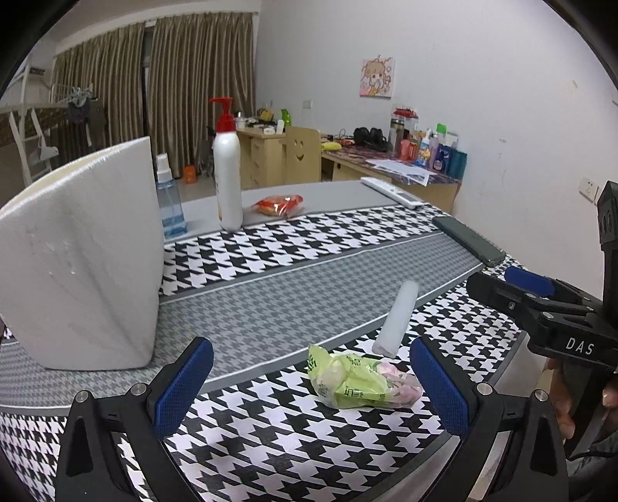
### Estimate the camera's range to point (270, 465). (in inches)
Depth: 4.5 inches.

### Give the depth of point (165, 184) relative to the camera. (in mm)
The camera is 276 millimetres from point (165, 184).

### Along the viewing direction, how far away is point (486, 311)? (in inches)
Roughly 9.5 inches.

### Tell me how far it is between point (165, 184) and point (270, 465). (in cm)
roughly 34.7 centimetres

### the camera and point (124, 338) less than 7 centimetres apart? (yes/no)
No.

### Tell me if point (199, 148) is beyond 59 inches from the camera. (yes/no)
Yes.

